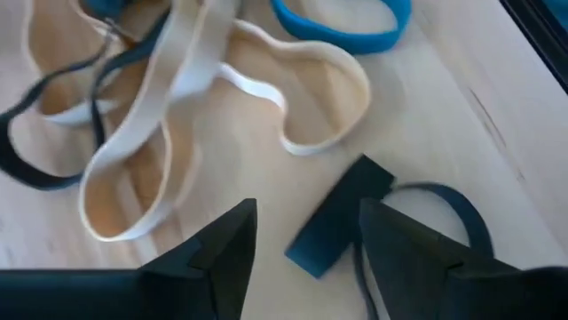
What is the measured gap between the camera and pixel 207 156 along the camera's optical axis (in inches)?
5.66

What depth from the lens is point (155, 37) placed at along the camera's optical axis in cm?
13.2

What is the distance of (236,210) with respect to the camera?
0.092m

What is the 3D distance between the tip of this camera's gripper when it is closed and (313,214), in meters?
0.020

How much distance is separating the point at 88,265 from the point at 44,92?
0.086 metres

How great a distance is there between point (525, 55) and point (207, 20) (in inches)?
6.70

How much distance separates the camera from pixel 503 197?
0.462 feet

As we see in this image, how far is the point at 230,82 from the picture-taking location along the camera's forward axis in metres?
0.151

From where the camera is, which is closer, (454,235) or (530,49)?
(454,235)

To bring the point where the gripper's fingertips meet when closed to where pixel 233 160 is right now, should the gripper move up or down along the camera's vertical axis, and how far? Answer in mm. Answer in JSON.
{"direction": "up", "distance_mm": 20}

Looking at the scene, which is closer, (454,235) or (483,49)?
(454,235)

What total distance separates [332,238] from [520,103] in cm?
12.6

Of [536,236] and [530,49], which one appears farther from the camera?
[530,49]

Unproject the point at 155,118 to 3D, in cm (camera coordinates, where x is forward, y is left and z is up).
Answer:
(13.0, 5.9, 2.0)

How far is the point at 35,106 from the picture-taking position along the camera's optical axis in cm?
14.4

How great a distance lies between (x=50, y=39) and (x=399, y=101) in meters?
0.193

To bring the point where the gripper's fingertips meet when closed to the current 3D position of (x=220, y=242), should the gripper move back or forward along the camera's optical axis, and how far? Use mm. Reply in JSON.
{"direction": "back", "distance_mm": 40}

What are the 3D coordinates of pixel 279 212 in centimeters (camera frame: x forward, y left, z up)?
(13.9, 0.3, -2.4)

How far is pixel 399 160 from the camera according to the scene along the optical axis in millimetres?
144

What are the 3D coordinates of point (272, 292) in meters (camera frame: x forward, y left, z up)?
(0.131, 0.006, -0.059)

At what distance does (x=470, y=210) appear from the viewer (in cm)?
13.6

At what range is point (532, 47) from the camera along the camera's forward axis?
158 millimetres

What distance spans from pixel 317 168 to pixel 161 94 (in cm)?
8.0

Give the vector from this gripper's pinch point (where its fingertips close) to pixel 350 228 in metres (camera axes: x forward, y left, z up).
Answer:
(0.013, -0.017, -0.009)

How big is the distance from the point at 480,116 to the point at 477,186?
0.121 ft
